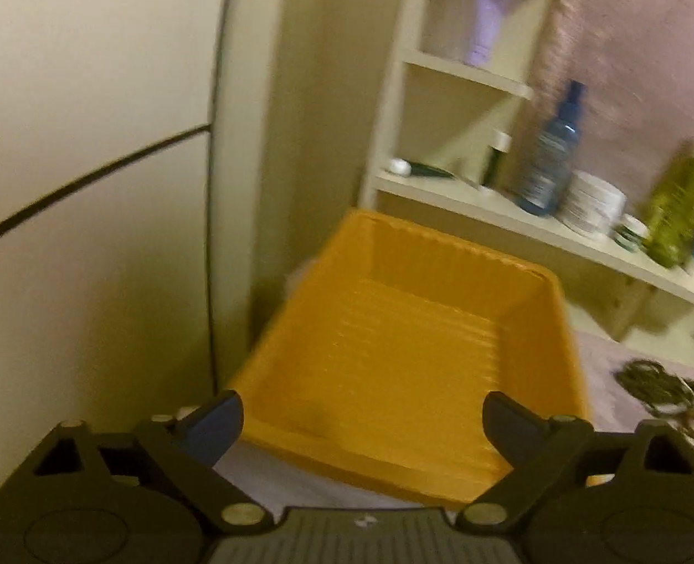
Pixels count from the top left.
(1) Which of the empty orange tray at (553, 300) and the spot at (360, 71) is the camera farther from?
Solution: the spot at (360, 71)
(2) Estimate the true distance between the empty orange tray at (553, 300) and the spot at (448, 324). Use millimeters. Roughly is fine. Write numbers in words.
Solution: one hundred one millimetres
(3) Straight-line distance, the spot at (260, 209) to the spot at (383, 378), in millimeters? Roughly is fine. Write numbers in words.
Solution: three hundred forty-five millimetres
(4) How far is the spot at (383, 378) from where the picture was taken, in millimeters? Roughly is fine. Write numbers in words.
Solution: three hundred seven millimetres
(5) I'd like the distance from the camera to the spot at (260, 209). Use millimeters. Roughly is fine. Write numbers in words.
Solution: five hundred sixty-four millimetres
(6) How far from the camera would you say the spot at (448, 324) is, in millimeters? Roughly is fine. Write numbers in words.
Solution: three hundred seventy-four millimetres
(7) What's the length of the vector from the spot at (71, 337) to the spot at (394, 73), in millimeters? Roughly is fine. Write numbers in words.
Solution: three hundred eighty-four millimetres
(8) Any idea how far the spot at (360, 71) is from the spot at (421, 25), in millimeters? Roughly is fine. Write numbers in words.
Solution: one hundred millimetres
